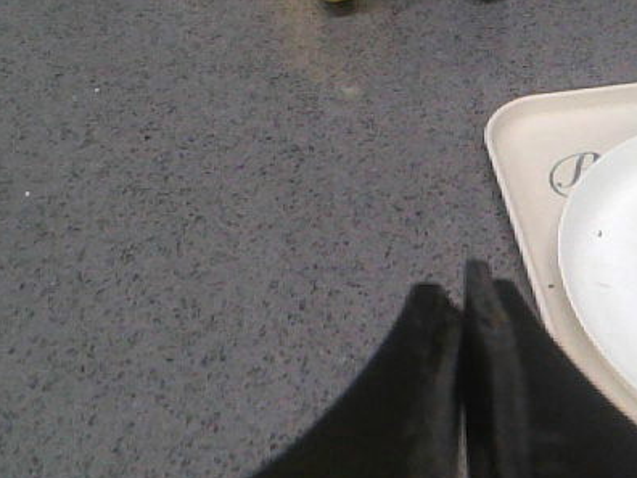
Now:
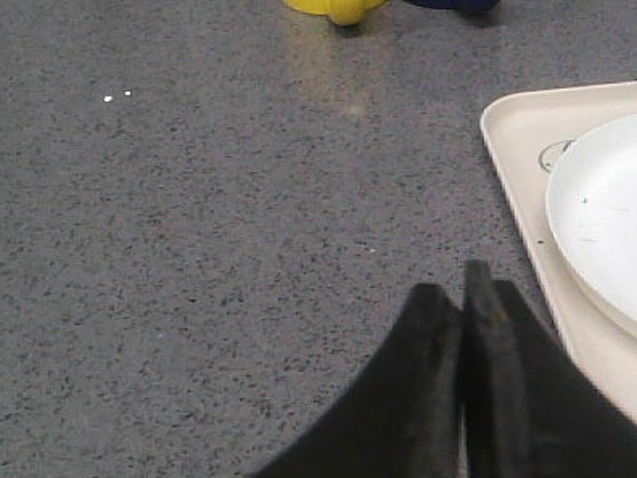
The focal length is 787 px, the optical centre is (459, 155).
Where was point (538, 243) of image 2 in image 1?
[547, 288]
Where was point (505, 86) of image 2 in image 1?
[513, 79]
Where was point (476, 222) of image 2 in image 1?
[481, 259]
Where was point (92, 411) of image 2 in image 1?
out of view
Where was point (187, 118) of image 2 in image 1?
[162, 122]
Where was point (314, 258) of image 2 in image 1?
[303, 305]
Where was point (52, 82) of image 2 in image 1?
[14, 75]
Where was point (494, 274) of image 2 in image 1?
hidden
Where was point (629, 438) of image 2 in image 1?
on the gripper
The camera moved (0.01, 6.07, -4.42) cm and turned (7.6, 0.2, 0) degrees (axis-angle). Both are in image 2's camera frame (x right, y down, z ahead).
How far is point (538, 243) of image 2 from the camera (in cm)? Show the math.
Same point in image 1: (547, 288)
Lens distortion: small
With the camera's turn undone = (547, 288) rotated by (-7.6, -0.2, 0) degrees = (547, 398)
Disparity in y = 398 - 243 = 155 px
Pixels from centre = 398 - 155 = 243 px
Depth = (focal length * move down - pixels from centre * move ahead) / disparity = (787 * 6.07 - 243 * (-4.42)) / 155 = (4777.09 - (-1074.06)) / 155 = 5851.15 / 155 = 37.7 cm
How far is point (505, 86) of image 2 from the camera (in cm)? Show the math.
Same point in image 1: (513, 79)
Lens distortion: small
With the camera's turn undone = (513, 79) rotated by (-7.6, -0.2, 0) degrees = (510, 184)
Disparity in y = 184 - 86 = 98 px
Pixels from centre = 184 - 155 = 29 px
Depth = (focal length * move down - pixels from centre * move ahead) / disparity = (787 * 6.07 - 29 * (-4.42)) / 98 = (4777.09 - (-128.18)) / 98 = 4905.27 / 98 = 50.1 cm
